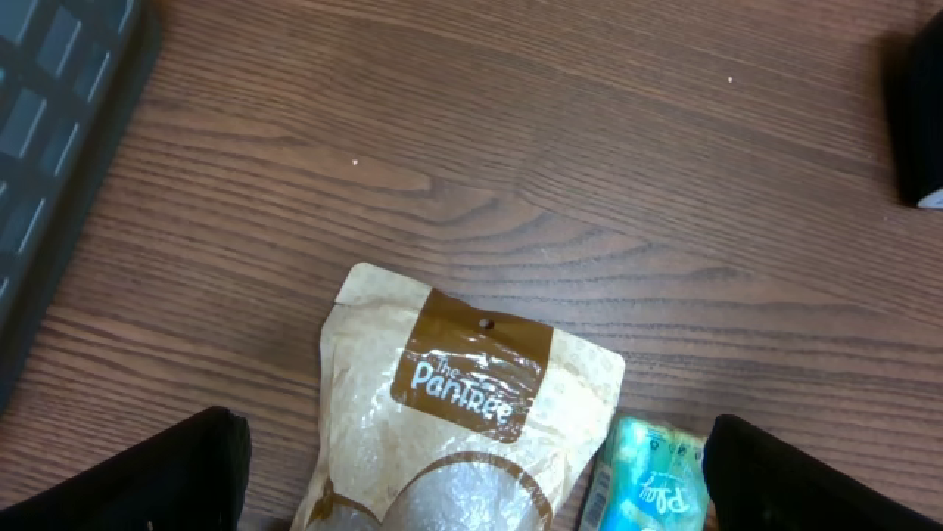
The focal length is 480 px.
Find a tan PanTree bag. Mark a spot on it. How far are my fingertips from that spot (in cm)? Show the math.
Where the fingertips would meet: at (468, 436), depth ≈ 9.5 cm
Tan PanTree bag: at (458, 429), depth ≈ 22.7 cm
Forward = object depth - fingertip depth = 22.7 - 9.5 = 13.2 cm
Right of the fingertips ≈ -0.6 cm
Down from the fingertips ≈ 4.4 cm
Total distance = √(forward² + right² + down²) = √(13.2² + (-0.6)² + 4.4²) = 13.9 cm
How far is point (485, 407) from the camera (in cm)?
23.0
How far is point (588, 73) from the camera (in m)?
0.293
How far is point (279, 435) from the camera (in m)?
0.243
